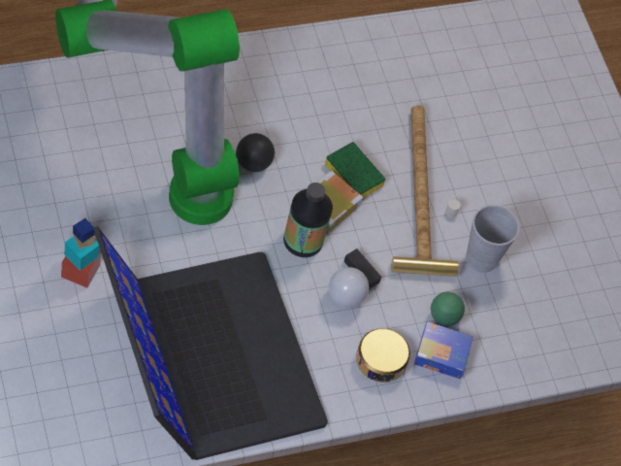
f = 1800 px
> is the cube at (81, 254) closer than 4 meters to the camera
Yes.
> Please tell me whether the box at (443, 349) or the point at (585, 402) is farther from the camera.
The point at (585, 402).
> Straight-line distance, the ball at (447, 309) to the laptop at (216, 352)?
0.39 meters.
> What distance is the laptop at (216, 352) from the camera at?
2.88 meters.
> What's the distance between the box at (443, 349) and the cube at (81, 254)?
0.61 meters.
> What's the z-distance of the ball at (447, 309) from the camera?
2.94 meters.
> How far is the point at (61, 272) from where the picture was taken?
2.92 meters.
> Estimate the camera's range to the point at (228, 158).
2.94 meters.
